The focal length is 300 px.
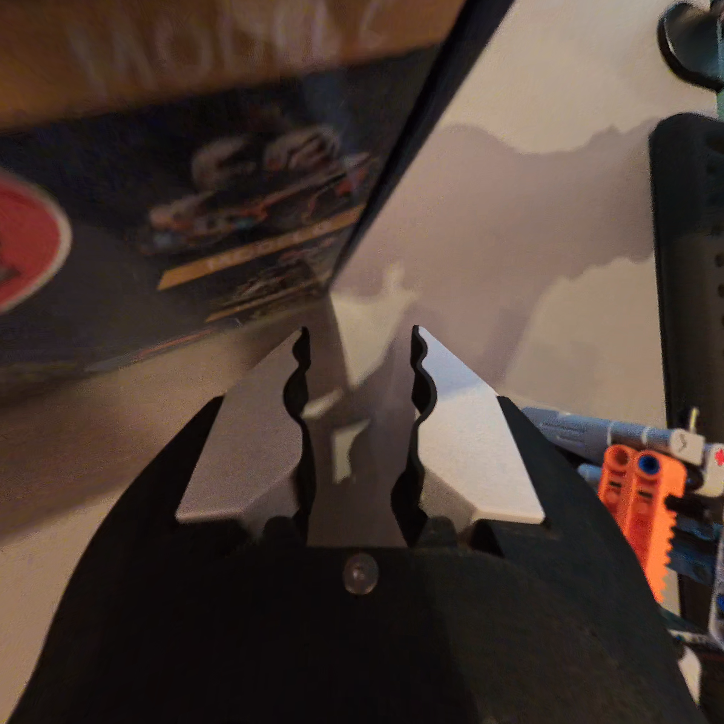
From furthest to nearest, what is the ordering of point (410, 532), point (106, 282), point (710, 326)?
point (710, 326), point (410, 532), point (106, 282)

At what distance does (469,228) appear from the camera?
0.18 metres

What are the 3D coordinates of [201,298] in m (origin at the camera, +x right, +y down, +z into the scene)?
(-0.048, -0.019, 0.092)

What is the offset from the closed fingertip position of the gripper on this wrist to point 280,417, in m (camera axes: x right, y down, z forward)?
(-0.023, 0.031, -0.067)

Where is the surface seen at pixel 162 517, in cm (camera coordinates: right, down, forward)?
(-4.0, 3.1, 6.1)

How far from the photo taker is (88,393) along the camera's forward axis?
0.13 m

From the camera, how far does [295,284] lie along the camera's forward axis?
4.70 inches

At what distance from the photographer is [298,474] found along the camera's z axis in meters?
0.07

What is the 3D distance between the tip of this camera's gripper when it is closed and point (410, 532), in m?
0.11

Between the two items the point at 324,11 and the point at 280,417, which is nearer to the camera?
the point at 324,11

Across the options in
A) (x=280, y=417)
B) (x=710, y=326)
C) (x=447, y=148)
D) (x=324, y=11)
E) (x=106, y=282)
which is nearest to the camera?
(x=324, y=11)

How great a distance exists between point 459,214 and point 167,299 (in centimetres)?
16.6

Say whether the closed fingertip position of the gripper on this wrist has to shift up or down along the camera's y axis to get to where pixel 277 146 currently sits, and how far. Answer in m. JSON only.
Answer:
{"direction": "up", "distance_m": 0.017}

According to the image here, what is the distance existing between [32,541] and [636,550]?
212 mm

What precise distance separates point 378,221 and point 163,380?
135 mm

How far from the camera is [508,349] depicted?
18.6 centimetres

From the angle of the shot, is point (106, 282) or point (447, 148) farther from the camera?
point (447, 148)

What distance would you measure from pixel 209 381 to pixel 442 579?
128 millimetres

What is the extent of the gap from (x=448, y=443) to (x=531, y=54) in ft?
0.90

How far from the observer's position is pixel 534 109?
0.661ft

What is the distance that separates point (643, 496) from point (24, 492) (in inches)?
8.58

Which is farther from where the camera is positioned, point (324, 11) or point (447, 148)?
point (447, 148)

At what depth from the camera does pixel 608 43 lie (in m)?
0.22

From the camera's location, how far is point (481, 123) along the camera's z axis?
0.19 m

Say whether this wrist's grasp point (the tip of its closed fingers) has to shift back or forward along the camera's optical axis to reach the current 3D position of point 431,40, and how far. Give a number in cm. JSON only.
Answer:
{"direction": "back", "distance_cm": 11.3}

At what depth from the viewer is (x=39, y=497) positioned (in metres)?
0.12

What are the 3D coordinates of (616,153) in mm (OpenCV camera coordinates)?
(183, -150, 219)
